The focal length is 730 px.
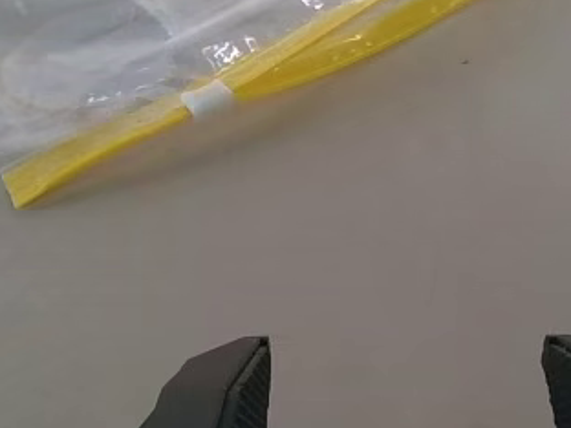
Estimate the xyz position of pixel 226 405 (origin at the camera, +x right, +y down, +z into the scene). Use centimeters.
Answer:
(-0.6, 2.0, 7.6)

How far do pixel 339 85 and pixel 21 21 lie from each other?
9.9 cm

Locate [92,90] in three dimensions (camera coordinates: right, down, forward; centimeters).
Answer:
(-5.5, -3.5, 22.0)

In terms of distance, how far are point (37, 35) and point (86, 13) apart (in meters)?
0.017

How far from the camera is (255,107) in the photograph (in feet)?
0.752

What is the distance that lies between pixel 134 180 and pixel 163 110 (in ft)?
0.071

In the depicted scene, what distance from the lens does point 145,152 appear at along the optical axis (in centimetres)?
21.5

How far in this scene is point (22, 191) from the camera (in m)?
0.200

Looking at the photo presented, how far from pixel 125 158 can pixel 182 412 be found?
5.76 inches

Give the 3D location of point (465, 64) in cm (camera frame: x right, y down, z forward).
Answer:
(6.2, -5.1, 25.1)

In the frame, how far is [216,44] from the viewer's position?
23.2cm

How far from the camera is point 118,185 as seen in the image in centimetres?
20.6

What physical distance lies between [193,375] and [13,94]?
16.1 cm

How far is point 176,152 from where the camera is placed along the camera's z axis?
8.47 inches

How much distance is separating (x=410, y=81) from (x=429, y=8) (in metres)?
0.025

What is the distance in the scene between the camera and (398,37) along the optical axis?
24.3 centimetres

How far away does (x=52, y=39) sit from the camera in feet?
0.759

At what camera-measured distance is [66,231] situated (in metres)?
0.196
